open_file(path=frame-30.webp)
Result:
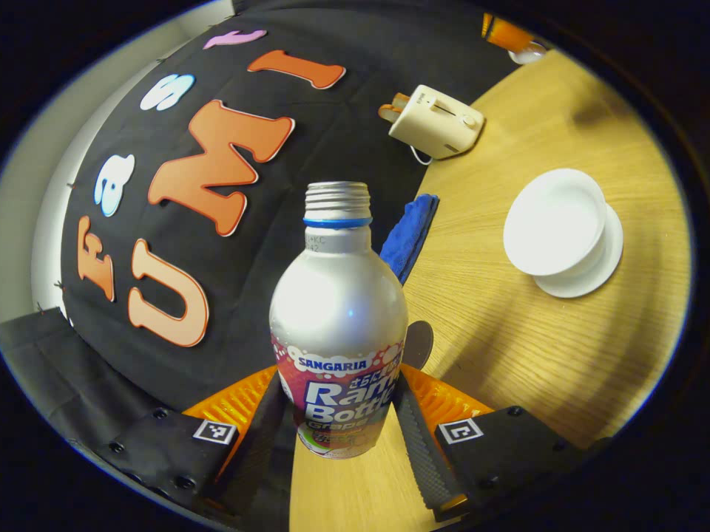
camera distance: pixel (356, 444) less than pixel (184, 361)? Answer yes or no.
yes
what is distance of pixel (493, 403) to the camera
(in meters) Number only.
0.124
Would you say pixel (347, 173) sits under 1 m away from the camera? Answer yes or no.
yes
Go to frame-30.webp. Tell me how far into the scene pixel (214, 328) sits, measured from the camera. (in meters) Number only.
0.518
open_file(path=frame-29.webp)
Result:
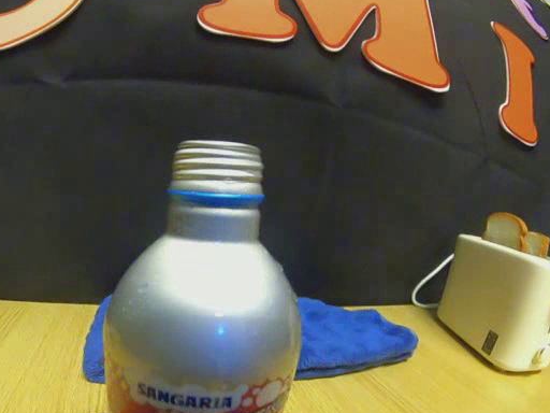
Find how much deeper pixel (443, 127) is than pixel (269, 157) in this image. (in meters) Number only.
0.083
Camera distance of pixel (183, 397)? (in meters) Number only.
0.071
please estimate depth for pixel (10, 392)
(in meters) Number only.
0.165
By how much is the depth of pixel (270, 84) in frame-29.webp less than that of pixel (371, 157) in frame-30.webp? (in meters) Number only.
0.159
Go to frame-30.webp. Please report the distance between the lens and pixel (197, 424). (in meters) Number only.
0.055
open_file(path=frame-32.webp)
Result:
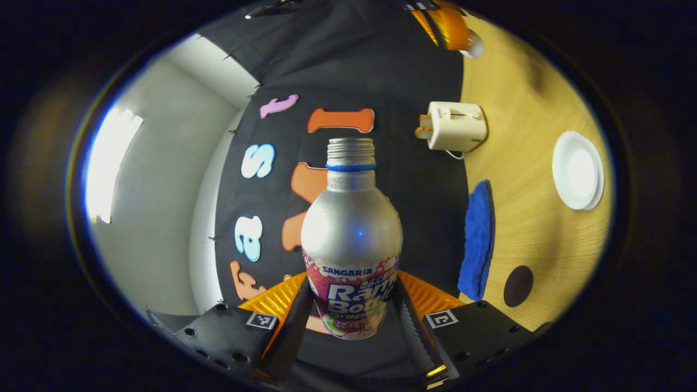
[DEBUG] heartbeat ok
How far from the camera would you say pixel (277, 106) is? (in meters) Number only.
0.730
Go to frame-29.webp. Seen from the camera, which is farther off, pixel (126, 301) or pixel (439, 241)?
pixel (439, 241)
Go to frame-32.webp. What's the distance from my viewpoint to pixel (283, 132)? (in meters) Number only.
0.754
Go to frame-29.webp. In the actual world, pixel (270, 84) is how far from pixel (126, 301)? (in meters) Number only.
0.369
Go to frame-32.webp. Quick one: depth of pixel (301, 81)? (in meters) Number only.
0.620
